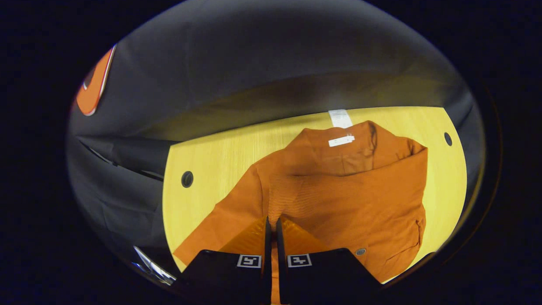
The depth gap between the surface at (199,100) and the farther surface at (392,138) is 4.9 cm.
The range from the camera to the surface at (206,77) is 14.1 cm.
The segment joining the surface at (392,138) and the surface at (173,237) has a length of 72.3 cm.
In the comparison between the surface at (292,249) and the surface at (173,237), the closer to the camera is the surface at (292,249).
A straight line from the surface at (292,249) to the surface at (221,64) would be 21.5 cm long.
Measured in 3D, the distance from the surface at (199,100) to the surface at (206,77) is 5.5 cm.
